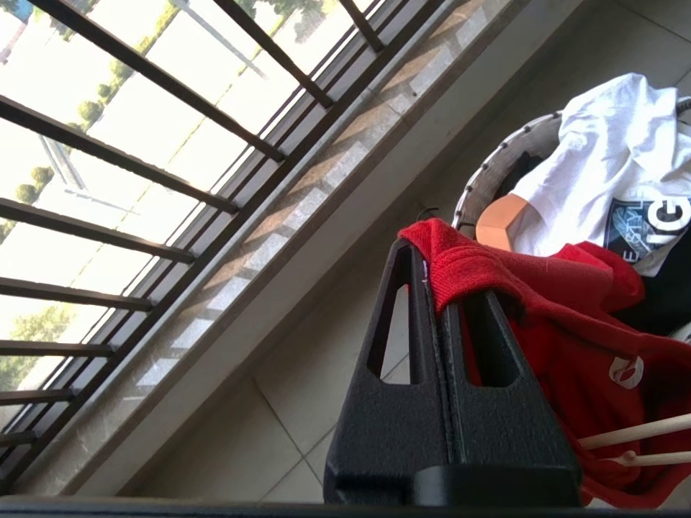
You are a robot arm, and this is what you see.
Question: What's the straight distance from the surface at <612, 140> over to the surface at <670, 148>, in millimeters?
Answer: Around 69mm.

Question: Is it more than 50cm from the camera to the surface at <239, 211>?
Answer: yes

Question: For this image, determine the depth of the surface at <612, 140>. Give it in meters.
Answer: I'd say 0.580m.

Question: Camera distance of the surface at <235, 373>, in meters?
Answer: Estimated at 1.177m.

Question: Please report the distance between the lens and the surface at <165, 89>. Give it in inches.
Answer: I'd say 25.9in.

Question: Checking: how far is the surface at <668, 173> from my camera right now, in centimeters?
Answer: Roughly 53.6cm from the viewpoint.

